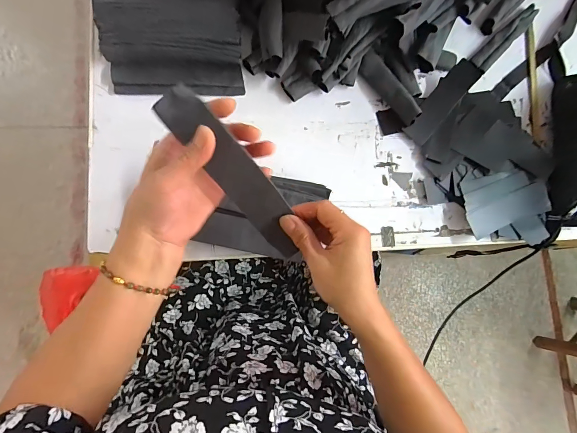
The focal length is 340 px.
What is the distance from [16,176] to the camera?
51.42 inches

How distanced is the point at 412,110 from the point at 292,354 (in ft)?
1.359

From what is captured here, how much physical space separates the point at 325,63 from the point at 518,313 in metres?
1.371

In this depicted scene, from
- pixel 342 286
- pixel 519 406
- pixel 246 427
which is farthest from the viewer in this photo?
pixel 519 406

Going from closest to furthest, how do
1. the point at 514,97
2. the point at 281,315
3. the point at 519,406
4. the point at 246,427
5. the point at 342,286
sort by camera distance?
the point at 246,427 → the point at 342,286 → the point at 281,315 → the point at 514,97 → the point at 519,406

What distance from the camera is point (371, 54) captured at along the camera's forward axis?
55.3 cm

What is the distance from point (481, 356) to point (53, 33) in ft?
6.656

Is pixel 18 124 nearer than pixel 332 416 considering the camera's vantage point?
No

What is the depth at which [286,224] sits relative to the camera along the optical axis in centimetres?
33.3

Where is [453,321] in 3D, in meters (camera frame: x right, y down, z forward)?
(0.677, 0.431, 1.297)

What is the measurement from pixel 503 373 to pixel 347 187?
125.7 centimetres

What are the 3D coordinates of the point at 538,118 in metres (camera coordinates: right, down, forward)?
(0.463, -0.181, 0.597)

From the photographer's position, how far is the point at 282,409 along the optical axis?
0.893 feet

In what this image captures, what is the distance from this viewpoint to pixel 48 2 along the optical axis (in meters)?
1.338

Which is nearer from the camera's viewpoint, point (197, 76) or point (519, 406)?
point (197, 76)

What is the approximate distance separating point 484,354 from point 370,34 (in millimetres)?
1270

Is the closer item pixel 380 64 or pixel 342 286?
pixel 342 286

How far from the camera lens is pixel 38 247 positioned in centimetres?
123.9

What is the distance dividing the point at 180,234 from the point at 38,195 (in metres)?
1.251

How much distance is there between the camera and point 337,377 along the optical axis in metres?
0.410

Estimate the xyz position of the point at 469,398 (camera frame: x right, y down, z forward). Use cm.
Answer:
(70.8, 70.9, 121.5)

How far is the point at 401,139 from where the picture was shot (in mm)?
562

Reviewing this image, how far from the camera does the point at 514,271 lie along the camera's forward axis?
4.445ft
